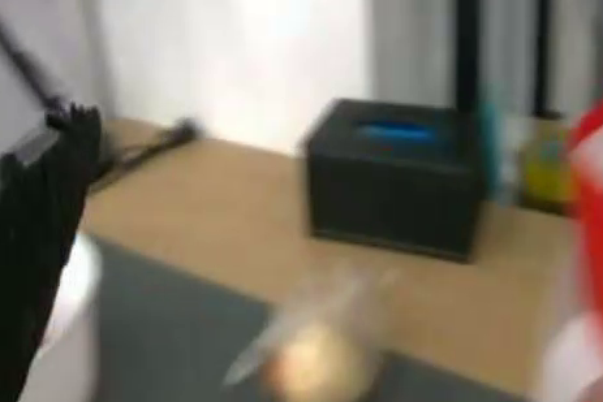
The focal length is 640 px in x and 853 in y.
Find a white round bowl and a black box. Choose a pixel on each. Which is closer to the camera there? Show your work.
White round bowl: pixel (60, 385), depth ≈ 52.2 cm
Black box: pixel (395, 171), depth ≈ 71.5 cm
Comparison: 52.2 < 71.5
Closer to the camera: white round bowl
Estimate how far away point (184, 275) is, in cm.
75.7
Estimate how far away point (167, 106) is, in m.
1.113
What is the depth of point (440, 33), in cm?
102.9
